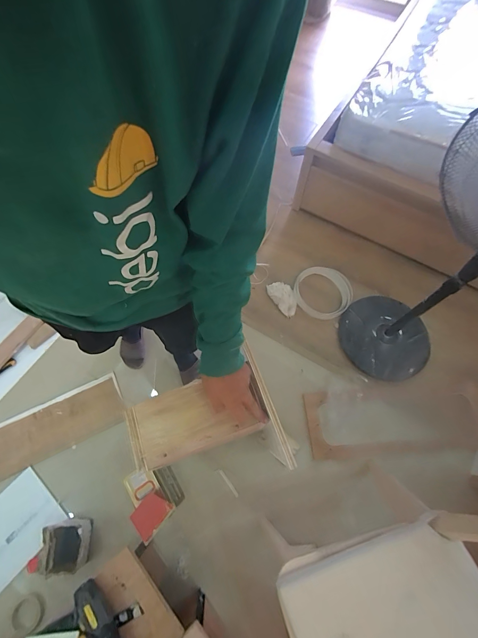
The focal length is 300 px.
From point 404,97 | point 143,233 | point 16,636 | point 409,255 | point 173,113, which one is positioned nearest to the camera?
point 173,113

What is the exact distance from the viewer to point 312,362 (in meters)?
1.266

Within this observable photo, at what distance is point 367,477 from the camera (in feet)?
3.406

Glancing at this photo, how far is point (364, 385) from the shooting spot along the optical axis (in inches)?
47.82

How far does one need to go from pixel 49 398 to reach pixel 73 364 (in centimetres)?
15.5

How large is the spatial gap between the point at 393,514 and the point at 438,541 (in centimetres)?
31.2

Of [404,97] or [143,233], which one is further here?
[404,97]

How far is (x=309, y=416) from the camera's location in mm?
1187

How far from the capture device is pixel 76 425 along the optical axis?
1.161 metres

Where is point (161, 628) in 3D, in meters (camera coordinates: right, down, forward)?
(-0.189, 0.755, 0.740)

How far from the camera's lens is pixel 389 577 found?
656 millimetres

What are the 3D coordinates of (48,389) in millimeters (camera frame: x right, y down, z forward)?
(-784, 289, 1200)

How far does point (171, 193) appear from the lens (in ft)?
0.857

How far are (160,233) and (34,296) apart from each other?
0.181m

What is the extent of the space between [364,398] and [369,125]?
102.8cm

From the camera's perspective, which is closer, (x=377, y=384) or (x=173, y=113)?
(x=173, y=113)

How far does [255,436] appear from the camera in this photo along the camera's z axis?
1181 mm

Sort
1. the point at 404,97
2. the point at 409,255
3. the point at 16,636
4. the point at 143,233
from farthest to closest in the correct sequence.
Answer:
the point at 409,255 > the point at 404,97 > the point at 16,636 > the point at 143,233

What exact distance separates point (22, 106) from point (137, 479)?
96.1cm

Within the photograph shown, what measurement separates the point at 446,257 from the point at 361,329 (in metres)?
0.471

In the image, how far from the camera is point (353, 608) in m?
0.626

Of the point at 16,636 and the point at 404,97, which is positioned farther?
the point at 404,97

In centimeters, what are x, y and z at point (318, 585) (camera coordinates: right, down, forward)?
(16.5, 55.3, 63.6)
